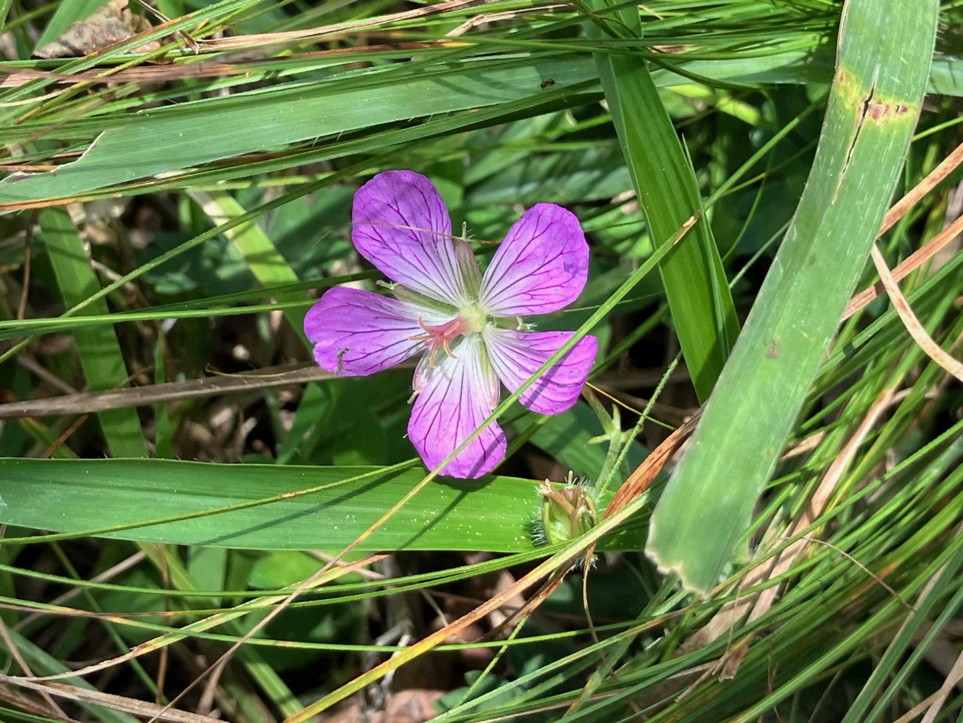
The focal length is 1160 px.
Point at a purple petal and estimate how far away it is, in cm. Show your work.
Position in the image: (458, 413)
Edges: (454, 476), (465, 337)
Apparent size = √((465 − 454)² + (476 − 337)²) = 139 px
True size ≈ 1.6 cm
Depth = focal length × true size ÷ apparent size = 1160 × 1.6 ÷ 139 = 13.4 cm
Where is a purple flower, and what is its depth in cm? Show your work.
Position in the image: (457, 315)
Edges: (353, 208), (550, 413)
Apparent size = √((550 − 353)² + (413 − 208)²) = 284 px
True size ≈ 3.3 cm
Depth = focal length × true size ÷ apparent size = 1160 × 3.3 ÷ 284 = 13.5 cm
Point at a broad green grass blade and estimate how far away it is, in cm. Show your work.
Position in the image: (91, 337)
Edges: (53, 210), (132, 455)
Apparent size = √((132 − 53)² + (455 − 210)²) = 257 px
True size ≈ 3.3 cm
Depth = focal length × true size ÷ apparent size = 1160 × 3.3 ÷ 257 = 14.9 cm
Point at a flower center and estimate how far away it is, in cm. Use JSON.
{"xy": [449, 331], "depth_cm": 13.4}
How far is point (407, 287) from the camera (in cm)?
14.0
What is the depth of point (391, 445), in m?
0.154
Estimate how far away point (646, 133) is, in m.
0.122
